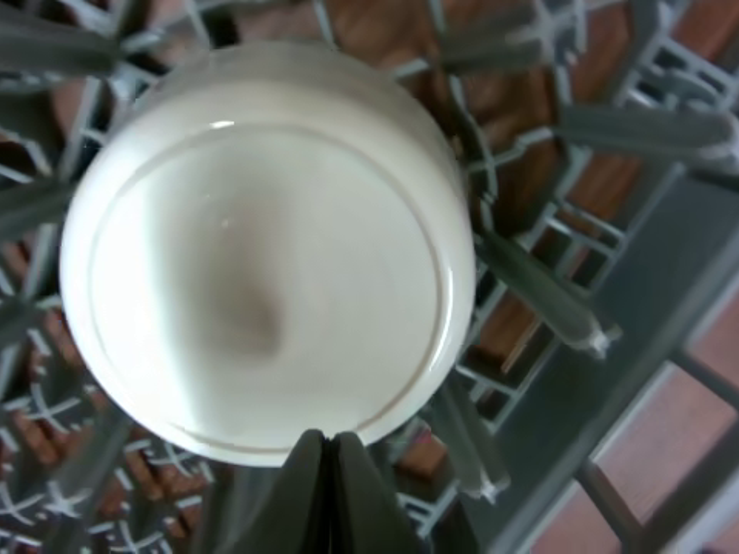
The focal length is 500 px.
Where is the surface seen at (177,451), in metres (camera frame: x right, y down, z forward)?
(-0.087, 0.079, 0.219)

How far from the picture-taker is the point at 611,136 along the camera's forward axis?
159 millimetres

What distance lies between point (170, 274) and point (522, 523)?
162 millimetres

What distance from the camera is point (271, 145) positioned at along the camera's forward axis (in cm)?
11.2

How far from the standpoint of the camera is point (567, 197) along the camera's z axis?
0.207 meters

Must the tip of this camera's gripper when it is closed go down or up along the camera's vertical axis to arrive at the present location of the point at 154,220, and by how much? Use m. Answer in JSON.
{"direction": "up", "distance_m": 0.048}

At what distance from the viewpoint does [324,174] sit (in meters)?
0.115

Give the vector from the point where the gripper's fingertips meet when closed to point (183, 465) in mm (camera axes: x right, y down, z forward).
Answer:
(-78, 53, 129)

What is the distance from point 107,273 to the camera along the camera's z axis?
0.122 m

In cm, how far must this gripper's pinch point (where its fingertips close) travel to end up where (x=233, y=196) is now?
6.2

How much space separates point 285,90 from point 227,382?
0.076 meters

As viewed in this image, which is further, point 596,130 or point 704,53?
point 704,53

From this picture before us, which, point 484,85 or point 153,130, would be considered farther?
point 484,85

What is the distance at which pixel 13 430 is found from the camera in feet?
0.684

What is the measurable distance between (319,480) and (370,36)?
0.506 ft

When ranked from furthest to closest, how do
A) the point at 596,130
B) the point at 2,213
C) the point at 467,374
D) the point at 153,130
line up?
1. the point at 467,374
2. the point at 596,130
3. the point at 2,213
4. the point at 153,130

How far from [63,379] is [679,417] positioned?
0.292 meters

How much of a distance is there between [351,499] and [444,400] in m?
0.109

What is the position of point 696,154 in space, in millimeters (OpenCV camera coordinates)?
(78, -29, 125)

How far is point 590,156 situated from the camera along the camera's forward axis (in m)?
0.194

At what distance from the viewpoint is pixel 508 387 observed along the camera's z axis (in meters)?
0.231

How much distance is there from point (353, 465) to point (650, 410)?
0.236 meters

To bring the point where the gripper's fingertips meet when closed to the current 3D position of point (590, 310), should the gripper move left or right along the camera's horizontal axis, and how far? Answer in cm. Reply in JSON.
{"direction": "right", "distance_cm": 6.7}

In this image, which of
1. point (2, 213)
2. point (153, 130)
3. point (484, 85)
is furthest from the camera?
point (484, 85)

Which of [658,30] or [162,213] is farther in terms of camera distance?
[658,30]

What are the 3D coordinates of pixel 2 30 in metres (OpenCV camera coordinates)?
(-0.086, -0.058, 0.109)

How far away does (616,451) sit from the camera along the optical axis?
268 millimetres
